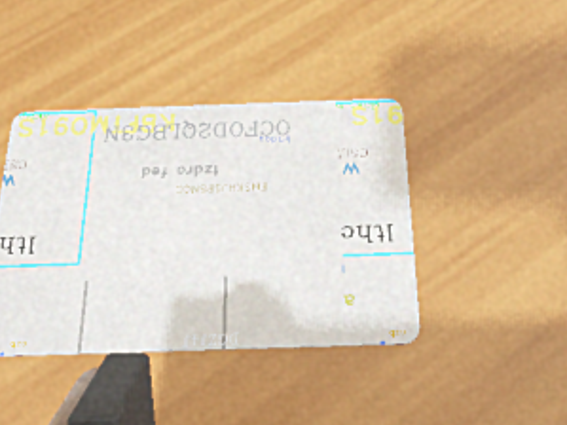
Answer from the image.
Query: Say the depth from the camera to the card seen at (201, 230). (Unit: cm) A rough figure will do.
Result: 16 cm
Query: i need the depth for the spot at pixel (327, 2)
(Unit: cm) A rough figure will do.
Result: 18 cm
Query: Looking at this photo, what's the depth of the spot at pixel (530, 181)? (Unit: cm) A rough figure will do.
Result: 16 cm
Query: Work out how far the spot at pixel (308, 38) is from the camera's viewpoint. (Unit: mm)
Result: 180 mm
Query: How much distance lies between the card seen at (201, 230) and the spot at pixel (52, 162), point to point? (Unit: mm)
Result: 37 mm
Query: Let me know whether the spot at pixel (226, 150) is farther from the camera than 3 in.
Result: yes
